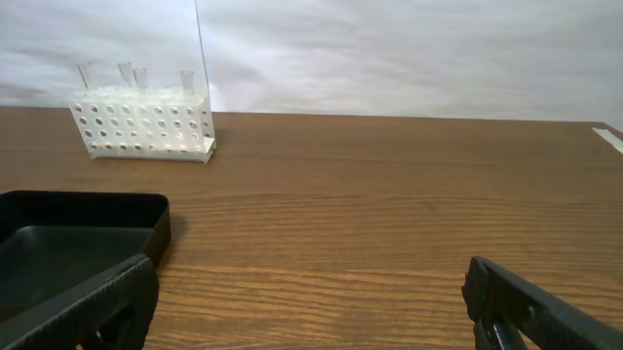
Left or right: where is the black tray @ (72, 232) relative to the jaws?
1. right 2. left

2

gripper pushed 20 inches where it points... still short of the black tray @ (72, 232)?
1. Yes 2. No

2

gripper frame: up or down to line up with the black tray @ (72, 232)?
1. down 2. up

1

